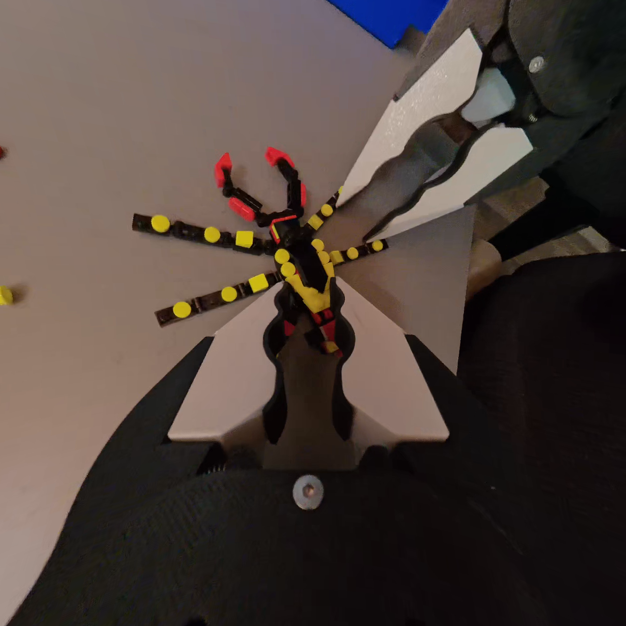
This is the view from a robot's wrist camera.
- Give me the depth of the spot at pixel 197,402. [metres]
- About 0.071 metres
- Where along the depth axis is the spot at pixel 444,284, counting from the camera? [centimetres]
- About 22.1 centimetres
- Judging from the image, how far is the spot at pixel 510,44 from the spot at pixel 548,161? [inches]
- About 2.4 inches
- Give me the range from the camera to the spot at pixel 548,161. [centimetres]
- About 14.6 centimetres
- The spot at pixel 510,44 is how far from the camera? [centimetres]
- About 12.5 centimetres
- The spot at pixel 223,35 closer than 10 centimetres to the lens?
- No
